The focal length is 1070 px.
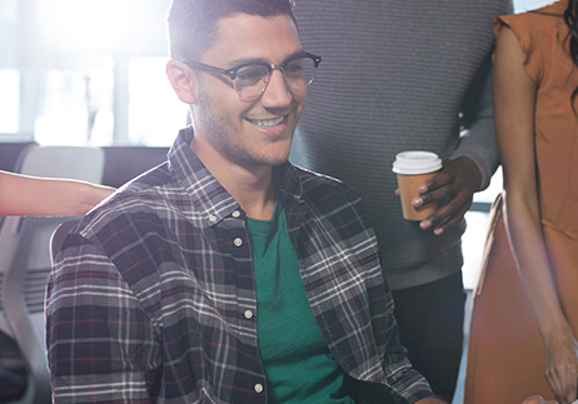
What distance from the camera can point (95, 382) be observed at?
1.33 metres

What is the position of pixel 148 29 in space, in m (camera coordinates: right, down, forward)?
(-0.93, -1.14, 7.03)

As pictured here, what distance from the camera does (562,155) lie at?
197 cm

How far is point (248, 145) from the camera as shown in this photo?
1563mm

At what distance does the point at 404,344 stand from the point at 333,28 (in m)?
0.66

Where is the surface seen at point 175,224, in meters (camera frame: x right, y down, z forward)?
(-0.16, 0.03, 1.49)

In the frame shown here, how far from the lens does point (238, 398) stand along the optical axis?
1437mm

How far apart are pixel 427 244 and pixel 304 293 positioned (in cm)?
64

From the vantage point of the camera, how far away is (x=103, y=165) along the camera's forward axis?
3259 millimetres

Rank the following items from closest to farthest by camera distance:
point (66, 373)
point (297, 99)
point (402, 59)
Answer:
point (66, 373)
point (297, 99)
point (402, 59)

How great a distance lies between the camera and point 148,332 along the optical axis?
1.39 meters

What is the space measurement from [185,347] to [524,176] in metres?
0.81

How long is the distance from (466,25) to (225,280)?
3.09 feet

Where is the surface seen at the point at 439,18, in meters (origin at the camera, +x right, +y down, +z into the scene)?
(0.31, -0.37, 2.16)

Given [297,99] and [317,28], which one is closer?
[297,99]

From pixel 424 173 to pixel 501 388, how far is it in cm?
50

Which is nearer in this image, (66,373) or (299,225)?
(66,373)

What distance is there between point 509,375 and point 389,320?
0.45m

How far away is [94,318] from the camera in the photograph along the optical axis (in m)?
1.35

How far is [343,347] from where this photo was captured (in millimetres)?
1561

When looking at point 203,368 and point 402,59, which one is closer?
point 203,368

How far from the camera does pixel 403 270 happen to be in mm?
2164

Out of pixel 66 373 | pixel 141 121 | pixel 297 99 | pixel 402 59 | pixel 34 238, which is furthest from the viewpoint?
pixel 141 121
